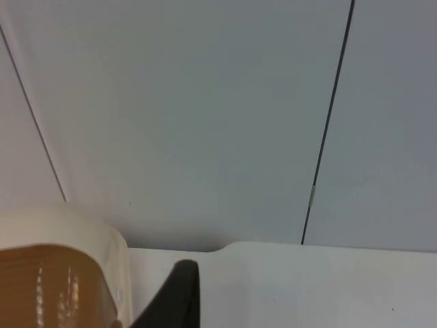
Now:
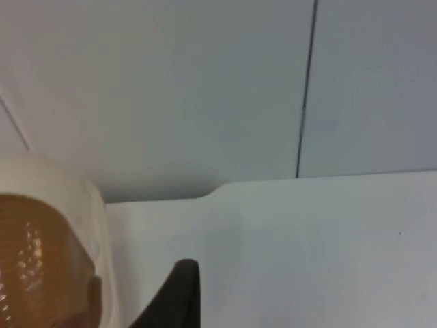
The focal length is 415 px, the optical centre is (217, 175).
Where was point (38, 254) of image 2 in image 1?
[75, 298]
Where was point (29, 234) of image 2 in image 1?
[69, 280]
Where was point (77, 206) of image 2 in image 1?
[109, 256]
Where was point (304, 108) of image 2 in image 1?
[314, 185]
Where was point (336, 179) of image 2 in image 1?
[338, 249]
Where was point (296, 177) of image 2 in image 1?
[301, 243]
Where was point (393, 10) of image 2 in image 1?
[399, 117]
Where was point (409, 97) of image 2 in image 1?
[409, 187]
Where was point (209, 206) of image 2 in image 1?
[219, 261]
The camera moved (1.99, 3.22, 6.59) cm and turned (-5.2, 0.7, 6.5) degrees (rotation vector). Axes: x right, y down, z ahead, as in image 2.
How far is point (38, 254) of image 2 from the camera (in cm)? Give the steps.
Match in image 1: (75, 298)
Lens distortion: small
Corrected for the turn = (75, 298) rotated by (5.2, -0.7, -6.5) degrees = (85, 274)
Shift in x = 85 - 38 = 47 px
Pixels from centre = 85 - 217 = -132 px
Depth = (focal length * move right - pixels from centre * move ahead) / shift = (415 * 1.99 - (-132) * 6.59) / 47 = (825.85 - (-869.88)) / 47 = 1695.73 / 47 = 36.1 cm
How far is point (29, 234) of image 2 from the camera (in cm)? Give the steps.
Match in image 1: (69, 280)
Lens distortion: small
Corrected for the turn = (69, 280) rotated by (5.2, -0.7, -6.5) degrees = (77, 257)
Shift in x = 77 - 29 = 48 px
Pixels from centre = 77 - 217 = -140 px
Depth = (focal length * move right - pixels from centre * move ahead) / shift = (415 * 1.99 - (-140) * 6.59) / 48 = (825.85 - (-922.6)) / 48 = 1748.45 / 48 = 36.4 cm
